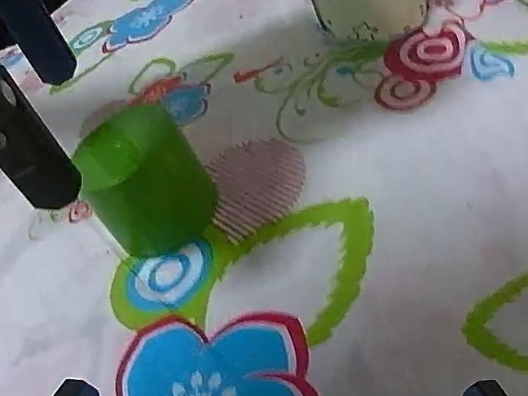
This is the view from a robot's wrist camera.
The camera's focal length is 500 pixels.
Q1. Does the width of the green cup fall short of 30 millimeters?
a: No
b: Yes
A1. a

Q2. To get the green cup to the horizontal middle of the wrist-camera image, which way does it need to be moved sideways?
a: left
b: right
A2. b

